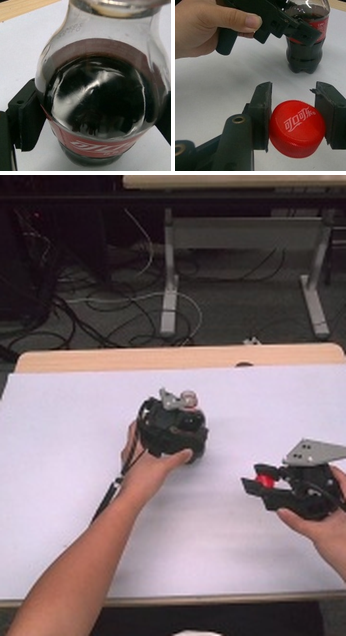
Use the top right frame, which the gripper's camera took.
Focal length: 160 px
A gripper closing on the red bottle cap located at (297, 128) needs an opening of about 3 cm.
